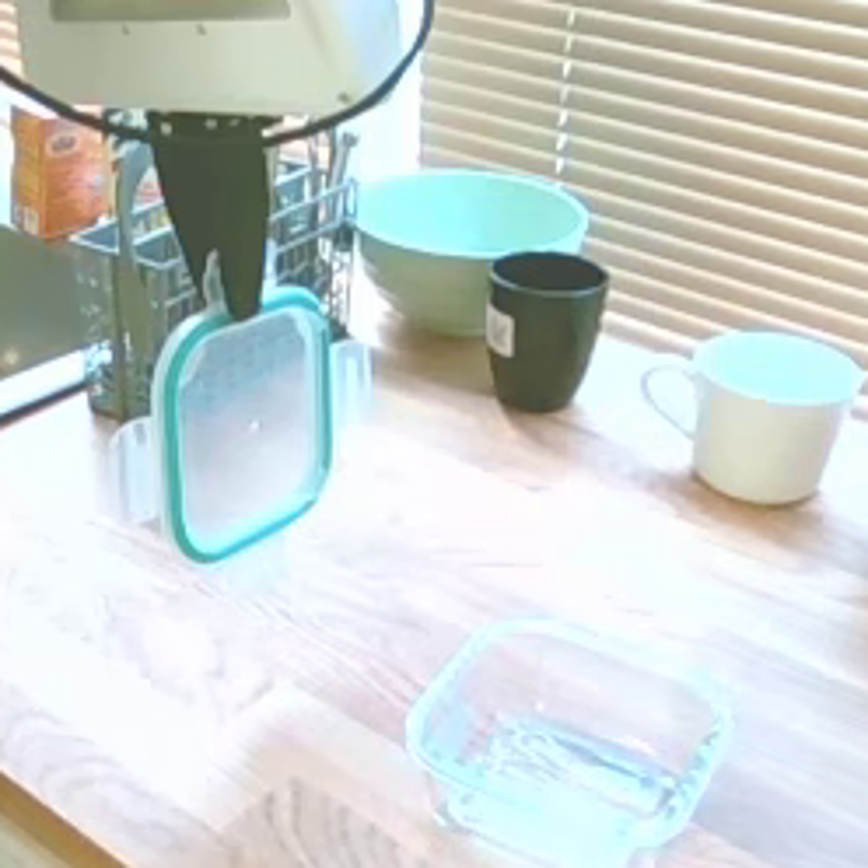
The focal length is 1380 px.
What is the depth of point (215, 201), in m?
0.617
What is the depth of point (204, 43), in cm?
57.1
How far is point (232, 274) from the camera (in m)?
0.629
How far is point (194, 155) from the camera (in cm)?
61.3
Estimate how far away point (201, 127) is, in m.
0.603
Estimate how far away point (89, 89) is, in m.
0.630
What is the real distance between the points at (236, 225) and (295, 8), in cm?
11.1
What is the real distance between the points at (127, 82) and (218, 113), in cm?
4.8
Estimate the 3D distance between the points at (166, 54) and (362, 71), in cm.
10.2
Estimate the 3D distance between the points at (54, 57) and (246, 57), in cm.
12.0
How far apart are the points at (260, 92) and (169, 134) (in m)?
0.069
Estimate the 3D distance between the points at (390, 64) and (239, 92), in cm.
6.7
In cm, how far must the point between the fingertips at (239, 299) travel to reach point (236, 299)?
1.6
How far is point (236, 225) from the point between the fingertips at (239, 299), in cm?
4.5
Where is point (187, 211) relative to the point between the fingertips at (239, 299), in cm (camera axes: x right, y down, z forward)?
-2.4, -3.8, -1.9
